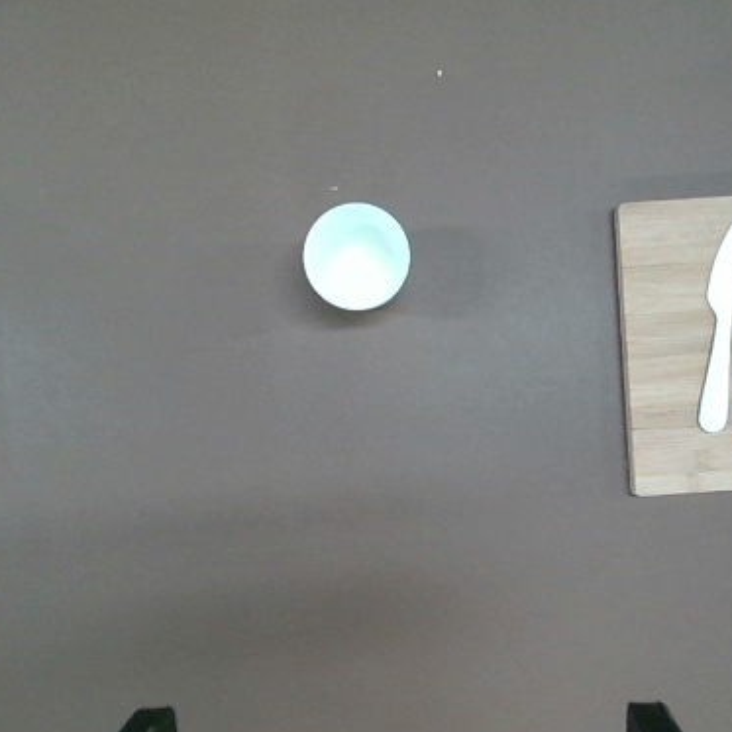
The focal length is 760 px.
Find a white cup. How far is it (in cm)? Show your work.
Location: (358, 254)
Endpoints: (303, 256), (409, 256)
Size in pixels = 409 - 303 = 106 px
Real size ≈ 7.9 cm
Distance from the camera = focal length * real size / size in pixels = 760 * 7.9 / 106 = 56.6 cm
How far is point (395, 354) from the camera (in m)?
0.627
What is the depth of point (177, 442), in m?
0.631
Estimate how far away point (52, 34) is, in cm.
61.1
